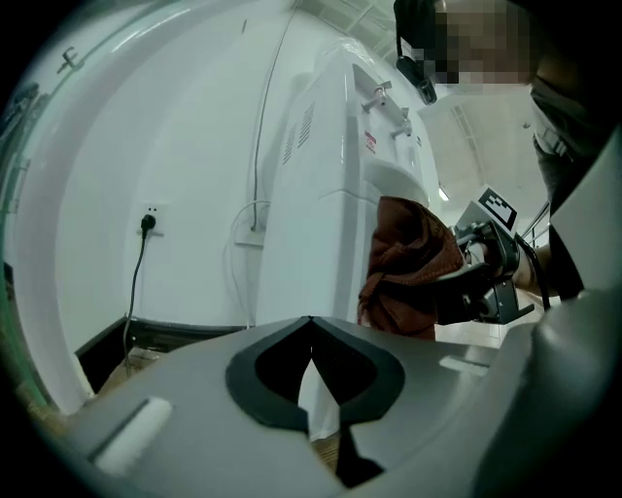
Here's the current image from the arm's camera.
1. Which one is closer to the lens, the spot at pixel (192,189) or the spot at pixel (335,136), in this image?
The spot at pixel (335,136)
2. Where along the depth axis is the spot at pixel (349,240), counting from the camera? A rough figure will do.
150 mm
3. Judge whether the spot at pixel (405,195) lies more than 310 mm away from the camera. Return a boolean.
False
